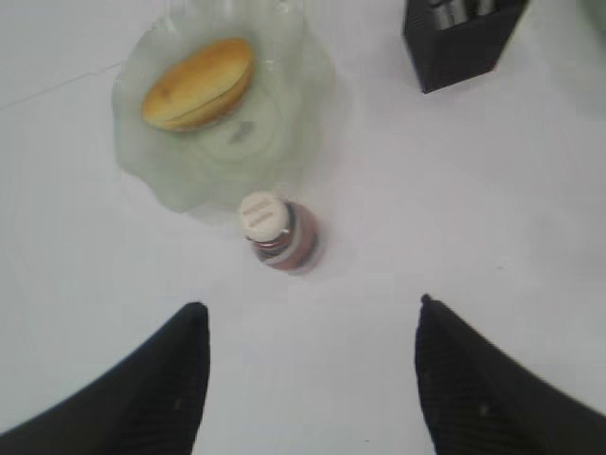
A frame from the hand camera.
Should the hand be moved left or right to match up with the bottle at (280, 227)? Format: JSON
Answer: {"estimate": "left"}
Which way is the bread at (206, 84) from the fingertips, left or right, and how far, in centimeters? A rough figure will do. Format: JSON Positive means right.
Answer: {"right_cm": -10}
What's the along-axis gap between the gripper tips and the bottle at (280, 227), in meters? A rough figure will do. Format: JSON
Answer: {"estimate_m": 0.18}
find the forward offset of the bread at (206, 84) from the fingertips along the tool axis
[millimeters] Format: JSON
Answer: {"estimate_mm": 349}
